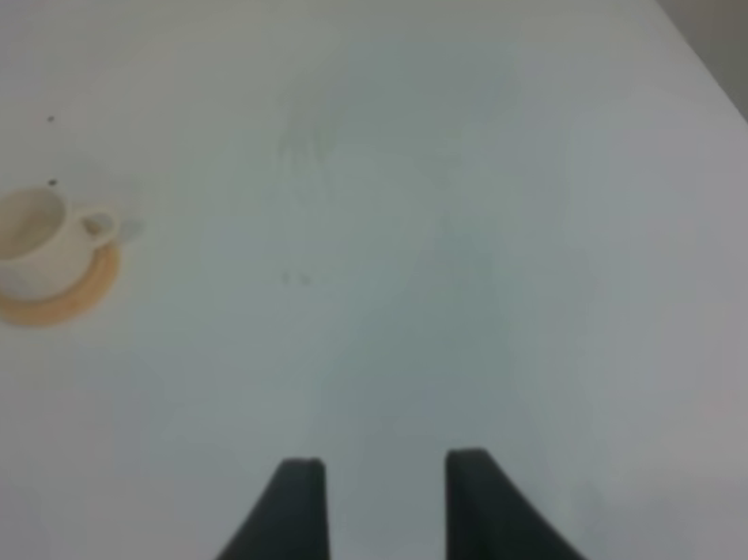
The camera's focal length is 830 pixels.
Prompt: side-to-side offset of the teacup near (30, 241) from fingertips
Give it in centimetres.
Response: Should be 17.4 cm left.

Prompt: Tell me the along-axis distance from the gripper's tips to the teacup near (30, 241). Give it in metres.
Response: Looks like 0.352 m.

